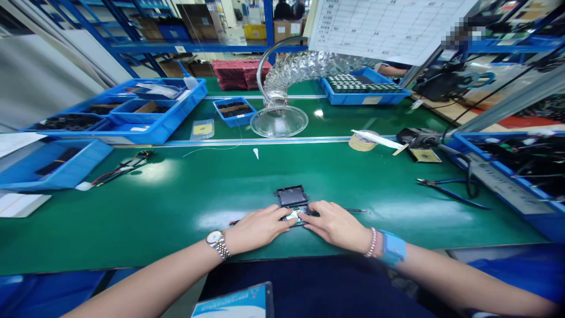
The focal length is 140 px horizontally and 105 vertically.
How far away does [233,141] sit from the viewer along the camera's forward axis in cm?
47.2

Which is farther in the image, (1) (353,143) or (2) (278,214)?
(1) (353,143)

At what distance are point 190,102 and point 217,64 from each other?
14.30 inches

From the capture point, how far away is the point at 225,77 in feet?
2.40

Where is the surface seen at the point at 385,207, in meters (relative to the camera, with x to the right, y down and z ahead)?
(0.248, 0.154, 0.338)

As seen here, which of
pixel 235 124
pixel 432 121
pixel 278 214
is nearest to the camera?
pixel 278 214

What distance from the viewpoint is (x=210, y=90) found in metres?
0.84

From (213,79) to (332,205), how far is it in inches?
44.78

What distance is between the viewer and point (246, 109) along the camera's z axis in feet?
1.88

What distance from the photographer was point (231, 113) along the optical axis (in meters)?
0.55

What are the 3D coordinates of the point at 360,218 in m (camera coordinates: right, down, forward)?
(0.173, 0.176, 0.315)

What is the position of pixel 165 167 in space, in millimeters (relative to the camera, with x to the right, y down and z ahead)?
(-369, 29, 424)

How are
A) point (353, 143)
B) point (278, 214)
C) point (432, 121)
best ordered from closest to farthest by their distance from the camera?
point (278, 214)
point (353, 143)
point (432, 121)

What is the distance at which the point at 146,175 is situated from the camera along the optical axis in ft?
1.32

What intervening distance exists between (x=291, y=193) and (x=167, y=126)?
507 mm

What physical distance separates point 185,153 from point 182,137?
120mm

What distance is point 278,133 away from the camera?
47.8 centimetres

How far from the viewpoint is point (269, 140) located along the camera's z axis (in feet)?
1.63

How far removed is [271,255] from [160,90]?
0.86 m

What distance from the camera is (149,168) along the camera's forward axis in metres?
0.42

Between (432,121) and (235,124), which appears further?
(432,121)

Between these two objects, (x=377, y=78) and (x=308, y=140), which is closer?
(x=308, y=140)

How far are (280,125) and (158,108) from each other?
1.709 feet
